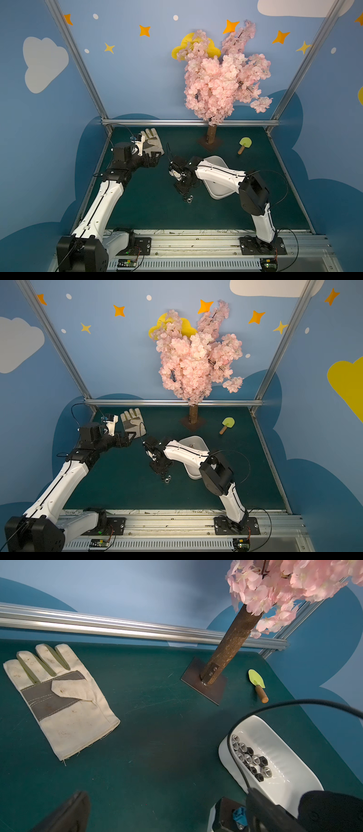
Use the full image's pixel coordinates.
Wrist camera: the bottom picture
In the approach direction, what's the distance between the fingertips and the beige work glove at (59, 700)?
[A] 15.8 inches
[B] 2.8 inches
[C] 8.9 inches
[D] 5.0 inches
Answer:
[C] 8.9 inches
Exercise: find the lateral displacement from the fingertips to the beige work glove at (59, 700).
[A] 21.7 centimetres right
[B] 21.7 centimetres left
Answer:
[B] 21.7 centimetres left
